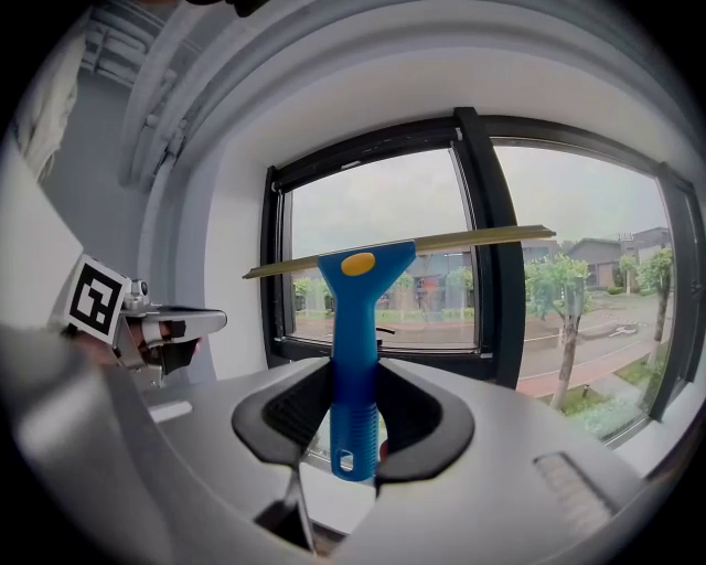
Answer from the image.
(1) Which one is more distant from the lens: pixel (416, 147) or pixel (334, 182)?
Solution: Pixel (334, 182).
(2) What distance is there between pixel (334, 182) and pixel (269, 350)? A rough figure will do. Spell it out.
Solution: Eighty-two centimetres.
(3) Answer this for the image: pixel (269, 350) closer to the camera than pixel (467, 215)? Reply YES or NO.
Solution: NO.
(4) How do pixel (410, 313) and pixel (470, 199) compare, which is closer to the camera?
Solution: Pixel (470, 199).
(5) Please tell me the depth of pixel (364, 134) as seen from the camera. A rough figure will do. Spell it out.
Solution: Fifty-seven centimetres.
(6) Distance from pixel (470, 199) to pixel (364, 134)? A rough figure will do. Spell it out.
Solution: Fifty centimetres.
